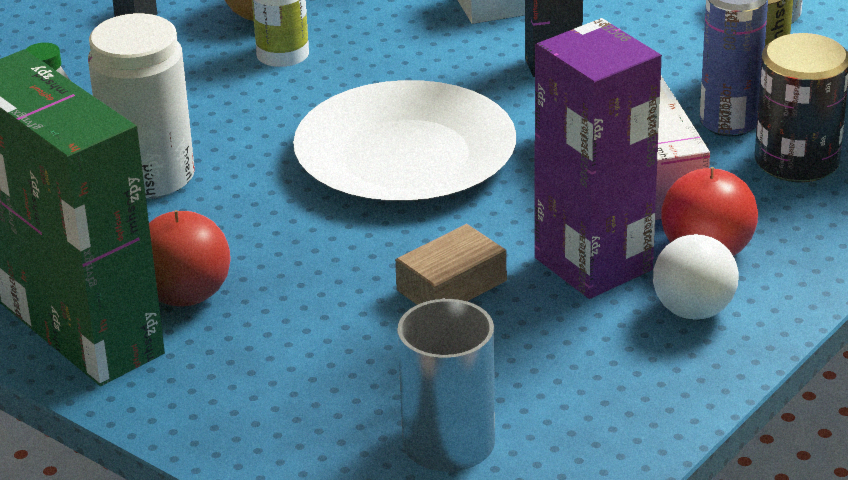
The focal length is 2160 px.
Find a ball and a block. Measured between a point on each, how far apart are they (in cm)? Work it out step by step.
Ball: pixel (695, 277), depth: about 166.4 cm
Block: pixel (452, 267), depth: about 171.6 cm
Gap in the image plane: about 18.7 cm
Depth gap = 171.6 - 166.4 = 5.2 cm
Distance = sqrt(gap in the image plane^2 + depth gap^2) = sqrt(18.7^2 + 5.2^2) = 19.4 cm
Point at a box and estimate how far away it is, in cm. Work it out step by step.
Position in the image: (75, 223)
Edges: (50, 67), (88, 376)
Size in the image = sqrt((88 - 50)^2 + (376 - 67)^2) = 311 px
Actual size: about 23.9 cm
Depth = focal length * actual size / size in the image = 2160 * 23.9 / 311 = 166.0 cm
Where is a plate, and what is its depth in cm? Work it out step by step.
Position in the image: (404, 140)
Edges: (294, 140), (515, 140)
Size in the image = 515 - 294 = 221 px
Actual size: about 19.5 cm
Depth = focal length * actual size / size in the image = 2160 * 19.5 / 221 = 190.6 cm
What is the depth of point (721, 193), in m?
1.728
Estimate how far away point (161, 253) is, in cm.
169.5
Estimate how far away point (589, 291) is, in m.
1.726
